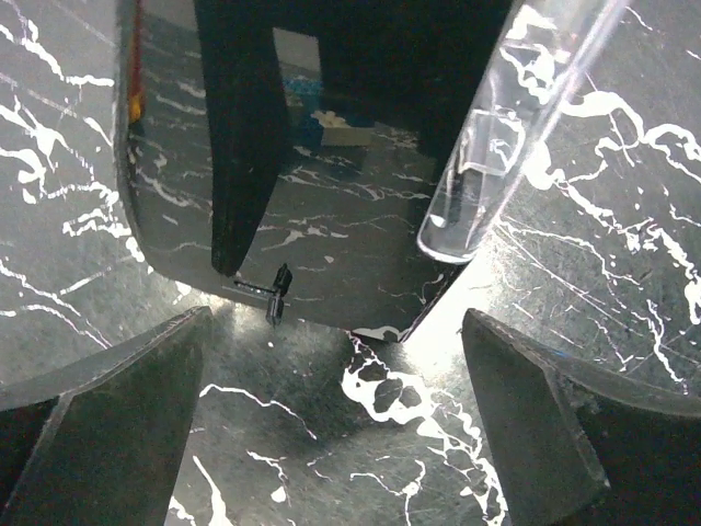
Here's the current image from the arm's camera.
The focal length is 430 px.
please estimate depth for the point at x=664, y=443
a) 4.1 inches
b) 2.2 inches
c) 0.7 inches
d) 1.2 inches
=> b) 2.2 inches
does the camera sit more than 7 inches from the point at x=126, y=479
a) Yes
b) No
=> b) No
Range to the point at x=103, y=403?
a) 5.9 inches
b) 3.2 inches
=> b) 3.2 inches
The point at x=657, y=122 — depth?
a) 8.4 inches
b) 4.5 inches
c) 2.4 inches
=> a) 8.4 inches
